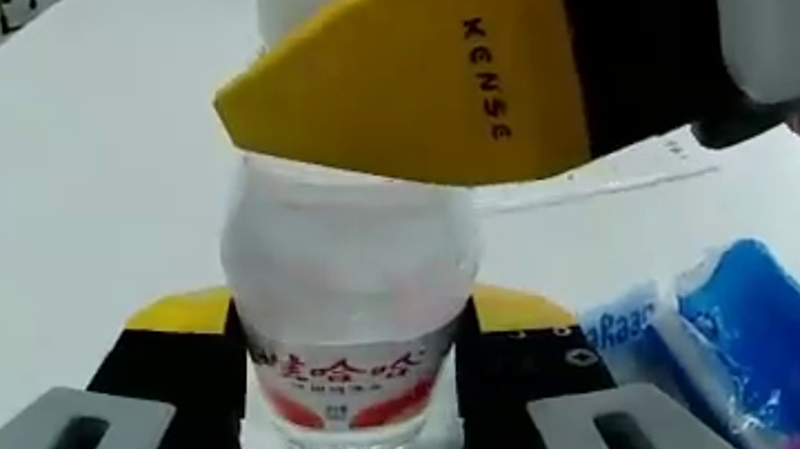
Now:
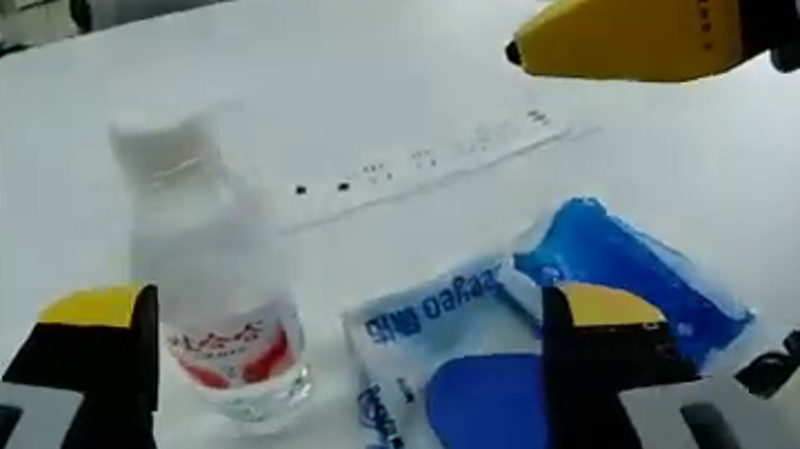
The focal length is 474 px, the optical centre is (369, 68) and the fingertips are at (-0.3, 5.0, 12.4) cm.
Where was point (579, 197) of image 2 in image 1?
[748, 239]
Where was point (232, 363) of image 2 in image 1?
[348, 402]
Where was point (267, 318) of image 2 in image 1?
[430, 349]
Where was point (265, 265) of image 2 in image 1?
[451, 277]
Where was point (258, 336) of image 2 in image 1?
[407, 372]
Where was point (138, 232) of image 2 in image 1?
[249, 203]
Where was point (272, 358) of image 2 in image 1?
[406, 402]
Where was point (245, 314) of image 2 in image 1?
[408, 341]
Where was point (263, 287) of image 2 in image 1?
[443, 307]
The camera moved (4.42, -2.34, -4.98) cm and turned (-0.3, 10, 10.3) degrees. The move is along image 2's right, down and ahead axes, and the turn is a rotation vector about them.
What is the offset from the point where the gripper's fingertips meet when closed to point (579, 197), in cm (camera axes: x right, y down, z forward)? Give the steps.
In image 1: (748, 239)
Lens distortion: too large to triangulate
Depth ≈ 24.2 cm
Right of the camera ≈ 11.9 cm
Down from the camera ≈ 7.3 cm
Offset = (right, down, depth) − fingertips = (11.9, 7.3, 24.2) − (-0.3, 5.0, 12.4) = (12.2, 2.3, 11.8) cm
Between the fingers? no
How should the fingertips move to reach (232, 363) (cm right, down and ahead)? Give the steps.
In image 1: (348, 402)
Lens distortion: too large to triangulate
Depth ≈ 14.6 cm
Right of the camera ≈ -5.1 cm
Down from the camera ≈ 11.0 cm
Offset = (right, down, depth) − fingertips = (-5.1, 11.0, 14.6) − (-0.3, 5.0, 12.4) = (-4.8, 6.0, 2.2) cm
Between the fingers? no
